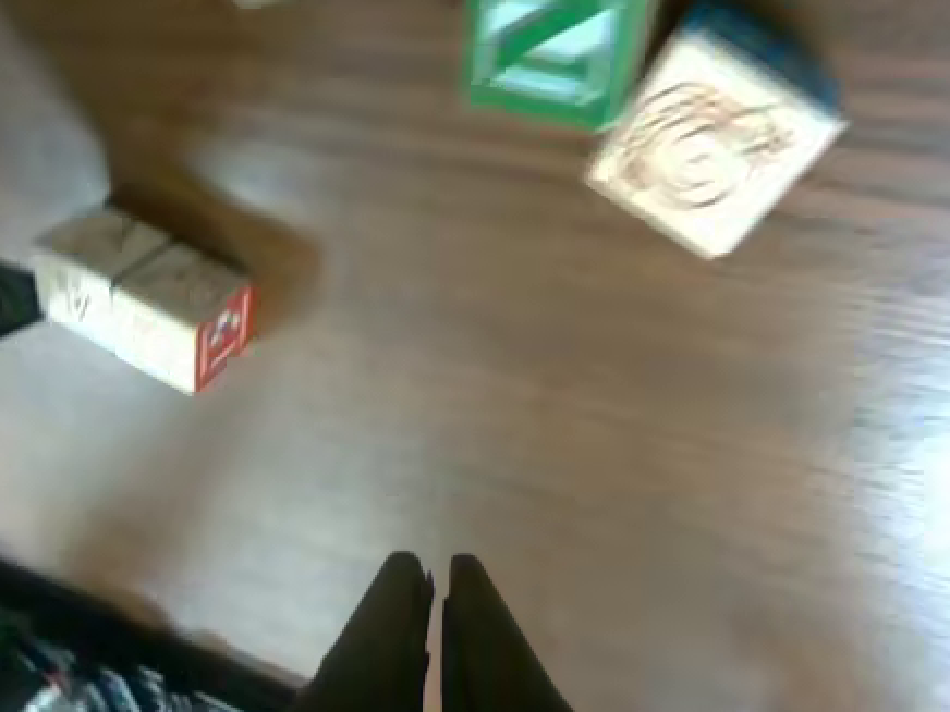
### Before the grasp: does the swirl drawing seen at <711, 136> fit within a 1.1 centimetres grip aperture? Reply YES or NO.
NO

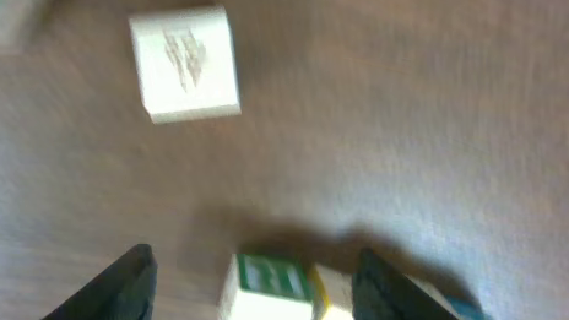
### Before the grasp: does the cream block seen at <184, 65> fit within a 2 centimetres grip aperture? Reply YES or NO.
NO

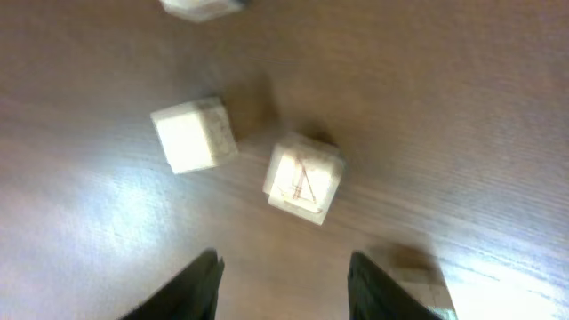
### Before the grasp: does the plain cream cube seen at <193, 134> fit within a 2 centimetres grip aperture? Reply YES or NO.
NO

